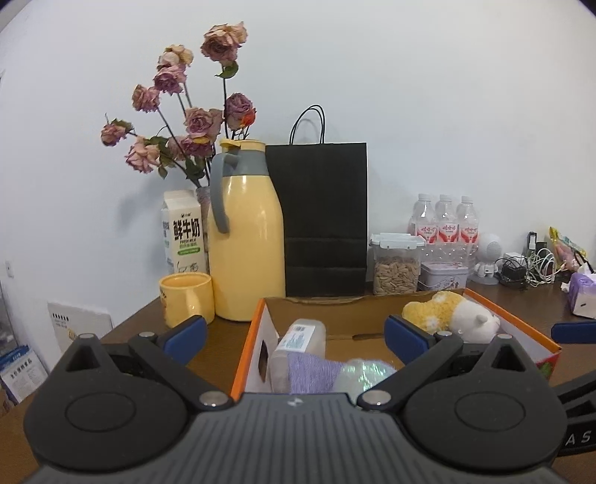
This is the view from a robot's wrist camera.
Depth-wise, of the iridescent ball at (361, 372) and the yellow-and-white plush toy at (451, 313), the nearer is the iridescent ball.
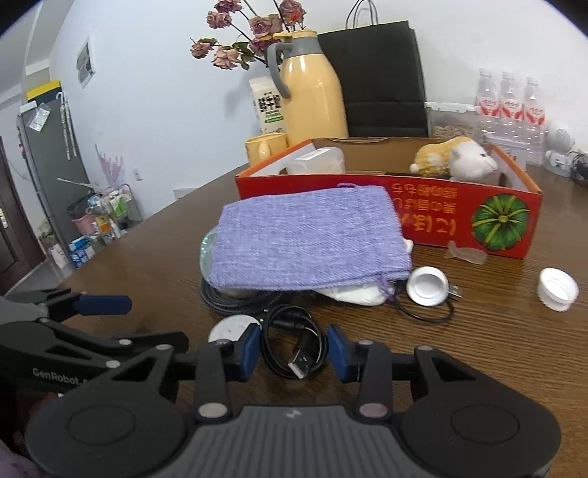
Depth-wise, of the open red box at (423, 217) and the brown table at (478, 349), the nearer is the brown table.
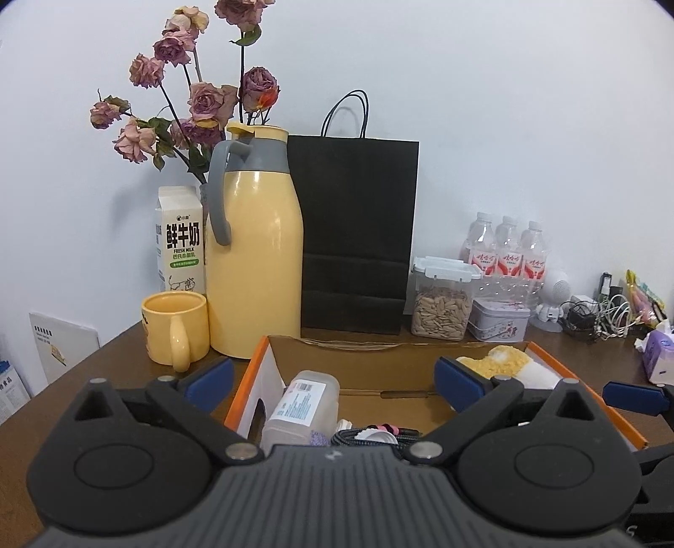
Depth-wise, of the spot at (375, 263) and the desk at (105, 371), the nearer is the desk at (105, 371).
